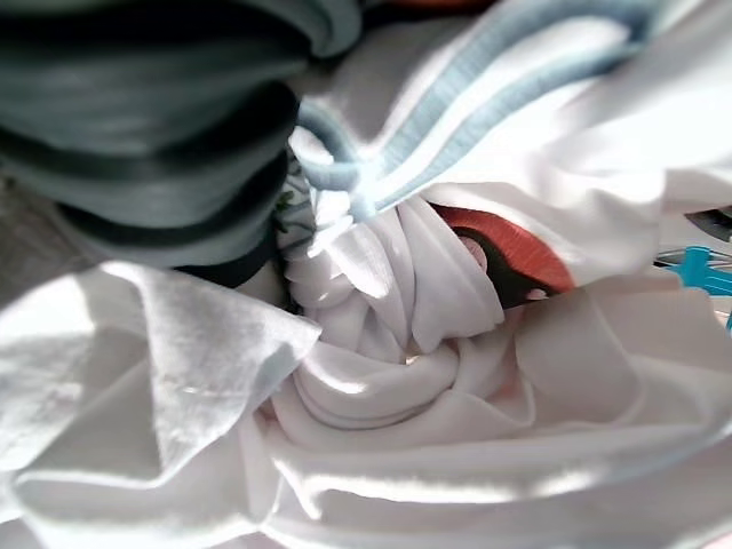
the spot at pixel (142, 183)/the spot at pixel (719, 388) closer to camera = the spot at pixel (142, 183)
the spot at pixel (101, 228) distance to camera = 77 millimetres
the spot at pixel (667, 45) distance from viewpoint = 71 millimetres
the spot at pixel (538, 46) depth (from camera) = 71 millimetres
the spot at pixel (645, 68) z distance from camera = 75 millimetres
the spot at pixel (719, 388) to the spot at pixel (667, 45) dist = 96 millimetres
